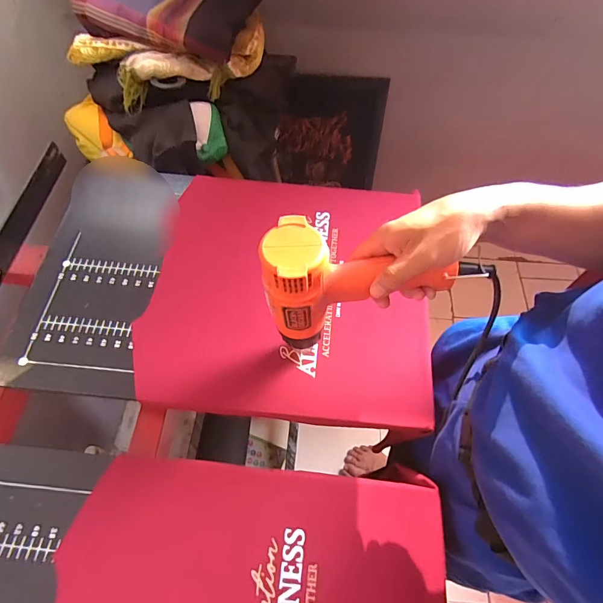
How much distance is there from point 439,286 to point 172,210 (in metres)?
0.489

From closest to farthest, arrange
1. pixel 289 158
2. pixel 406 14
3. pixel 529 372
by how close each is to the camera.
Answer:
1. pixel 529 372
2. pixel 406 14
3. pixel 289 158

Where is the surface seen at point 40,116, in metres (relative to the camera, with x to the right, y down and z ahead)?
(-0.610, -0.434, 0.893)

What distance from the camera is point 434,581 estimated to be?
418mm

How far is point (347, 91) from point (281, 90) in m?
0.568

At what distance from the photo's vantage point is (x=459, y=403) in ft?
1.487

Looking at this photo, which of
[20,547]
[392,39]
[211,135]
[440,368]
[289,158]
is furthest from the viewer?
[289,158]

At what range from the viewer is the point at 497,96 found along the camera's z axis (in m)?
1.291

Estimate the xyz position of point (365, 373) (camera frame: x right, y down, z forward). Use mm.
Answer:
(89, 100, 530)

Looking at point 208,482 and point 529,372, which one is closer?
point 529,372

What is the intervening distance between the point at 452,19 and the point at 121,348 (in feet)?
3.790

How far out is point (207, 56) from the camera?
26.61 inches

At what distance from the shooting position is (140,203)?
0.649 m

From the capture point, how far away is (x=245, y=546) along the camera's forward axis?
43.1cm

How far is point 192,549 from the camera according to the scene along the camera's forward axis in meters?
0.430

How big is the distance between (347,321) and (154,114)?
528mm

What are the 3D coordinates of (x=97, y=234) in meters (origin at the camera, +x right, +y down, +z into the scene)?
(-0.336, -0.111, 0.631)

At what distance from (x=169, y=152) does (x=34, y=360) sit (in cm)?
41.8

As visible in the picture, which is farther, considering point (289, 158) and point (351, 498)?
point (289, 158)

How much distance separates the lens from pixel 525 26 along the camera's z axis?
3.446ft

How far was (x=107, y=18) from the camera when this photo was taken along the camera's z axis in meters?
0.679

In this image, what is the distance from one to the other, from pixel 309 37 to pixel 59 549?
49.10 inches

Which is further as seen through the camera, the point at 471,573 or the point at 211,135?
the point at 211,135
